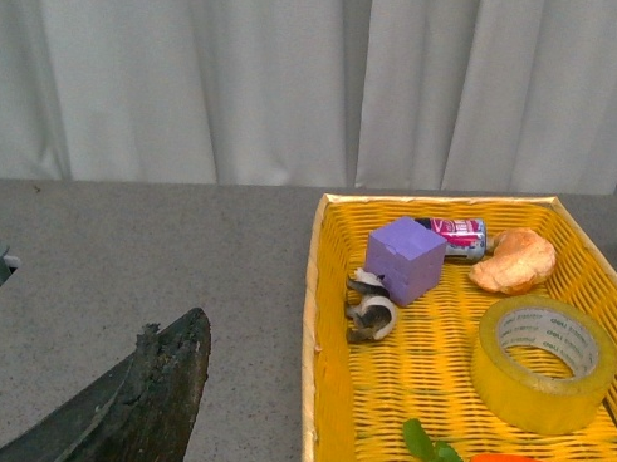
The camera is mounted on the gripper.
If someone looks at this photo as it is, which side, right or left, should they search for the tape? Format: JSON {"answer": "right"}
If the goal is to get the tape farther from the photo's vertical midline, should I tap its left or right side? Format: JSON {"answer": "left"}
